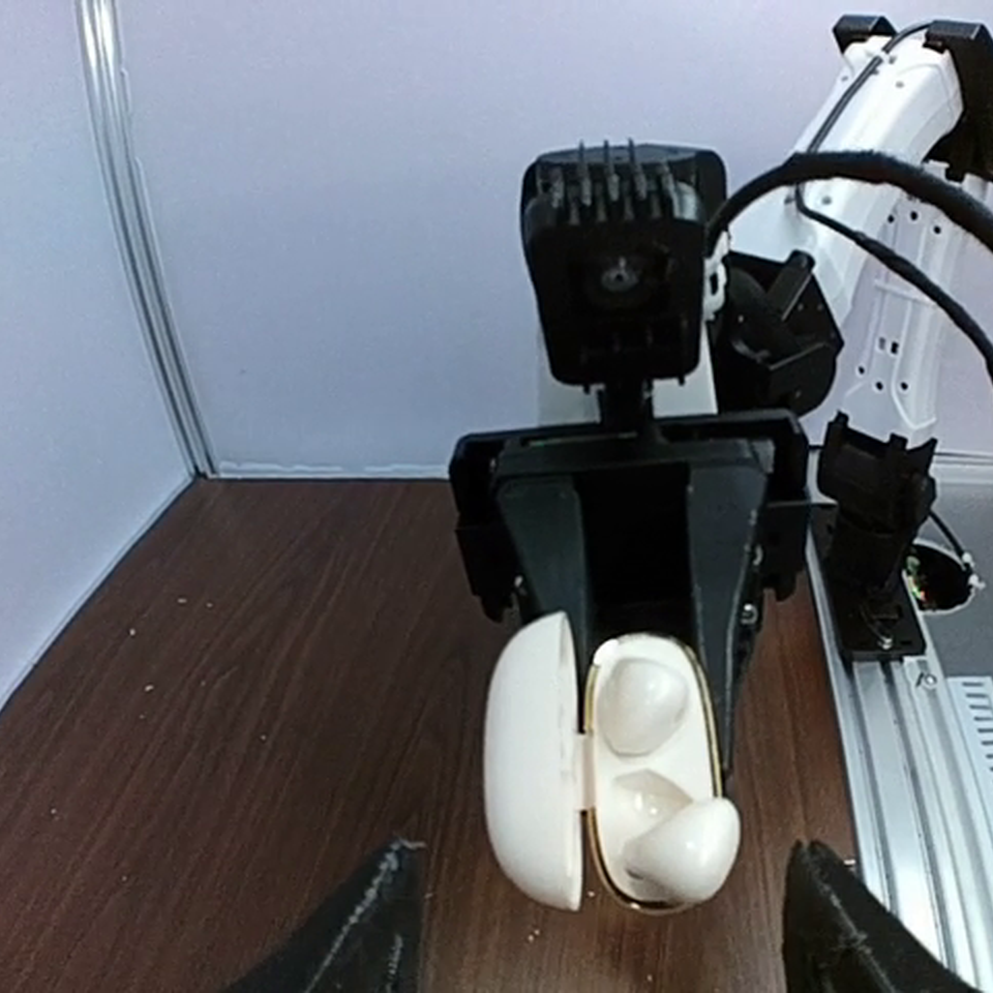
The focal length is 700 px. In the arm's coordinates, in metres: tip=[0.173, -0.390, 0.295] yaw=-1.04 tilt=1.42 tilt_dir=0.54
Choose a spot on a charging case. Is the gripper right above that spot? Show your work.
Charging case: pixel (557, 774)
Going straight down, the gripper lands at: (604, 895)
Offset right in the picture ≈ -0.007 m
Offset up in the picture ≈ 0.017 m
Picture right, in the arm's axes = (cos(yaw), sin(yaw)) = (cos(-1.04), sin(-1.04)) = (0.506, -0.862)
Picture up, in the arm's axes = (-sin(yaw), cos(yaw)) = (0.862, 0.506)
Move = offset right × picture right + offset up × picture up = -0.007 × (0.506, -0.862) + 0.017 × (0.862, 0.506) = (0.011, 0.015) m
Goal = tip + move = (0.173, -0.390) + (0.011, 0.015) = (0.184, -0.375) m
Length of the move = √(0.011² + 0.015²) = 0.019 m
Lined up (within 0.02 m)? 0.019 < 0.02, so yes
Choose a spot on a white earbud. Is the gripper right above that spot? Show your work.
White earbud: pixel (685, 853)
Going straight down, the gripper lands at: (604, 895)
Offset right in the picture ≈ 0.012 m
Offset up in the picture ≈ 0.005 m
Picture right, in the arm's axes = (cos(yaw), sin(yaw)) = (cos(-1.04), sin(-1.04)) = (0.506, -0.862)
Picture up, in the arm's axes = (-sin(yaw), cos(yaw)) = (0.862, 0.506)
Move = offset right × picture right + offset up × picture up = 0.012 × (0.506, -0.862) + 0.005 × (0.862, 0.506) = (0.010, -0.008) m
Goal = tip + move = (0.173, -0.390) + (0.010, -0.008) = (0.183, -0.398) m
Length of the move = √(0.010² + (-0.008)²) = 0.013 m
Lined up (within 0.02 m)? 0.013 < 0.02, so yes
